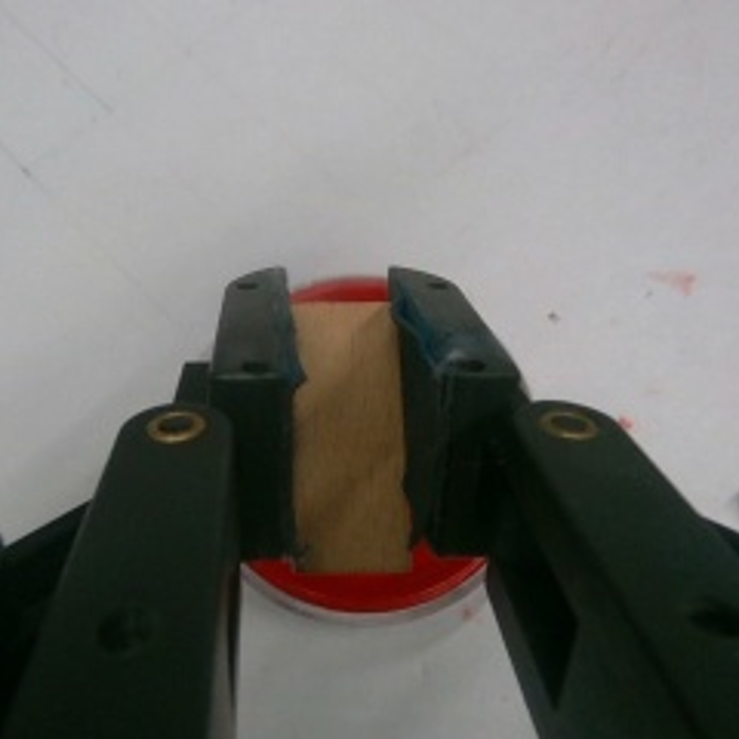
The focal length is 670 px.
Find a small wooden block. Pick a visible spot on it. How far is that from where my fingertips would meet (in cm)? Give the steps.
Where the fingertips would meet: at (331, 341), depth: about 10.8 cm
Small wooden block: at (349, 448), depth: about 9.6 cm
Forward = object depth - fingertip depth = 9.6 - 10.8 = -1.2 cm
Right of the fingertips: about 0.2 cm
Down from the fingertips: about 1.6 cm
Distance = sqrt(forward^2 + right^2 + down^2) = sqrt((-1.2)^2 + 0.2^2 + 1.6^2) = 2.0 cm
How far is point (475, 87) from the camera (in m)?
0.195
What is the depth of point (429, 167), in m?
0.187
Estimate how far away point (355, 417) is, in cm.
9.6
